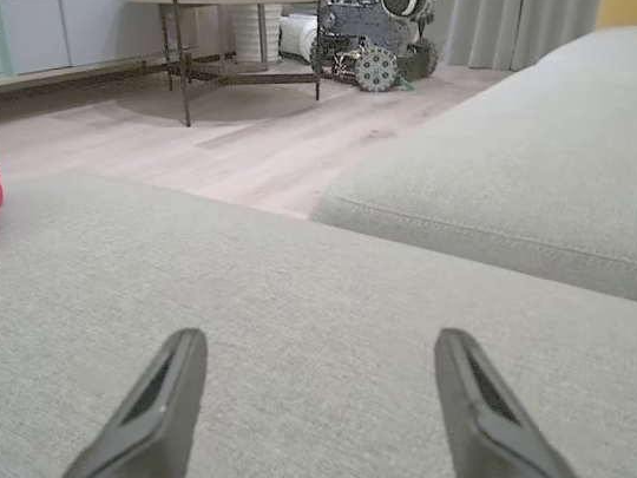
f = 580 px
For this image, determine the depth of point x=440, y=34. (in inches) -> 143.8 in, roughly.
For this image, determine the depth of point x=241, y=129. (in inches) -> 85.3 in, roughly.
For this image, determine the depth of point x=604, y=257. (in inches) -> 19.7 in, roughly.
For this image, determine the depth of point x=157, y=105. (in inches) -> 96.5 in, roughly.
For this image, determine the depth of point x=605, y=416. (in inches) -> 9.3 in, roughly.
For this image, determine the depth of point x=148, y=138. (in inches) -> 79.7 in, roughly.
